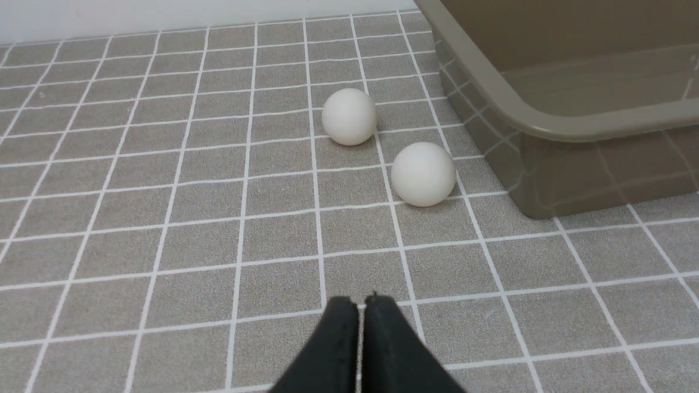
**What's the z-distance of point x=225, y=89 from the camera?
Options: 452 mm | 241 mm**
452 mm

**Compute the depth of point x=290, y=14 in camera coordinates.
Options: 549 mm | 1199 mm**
549 mm

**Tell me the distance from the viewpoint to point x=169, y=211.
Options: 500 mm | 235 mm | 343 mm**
343 mm

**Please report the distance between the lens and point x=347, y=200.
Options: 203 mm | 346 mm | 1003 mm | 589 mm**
346 mm

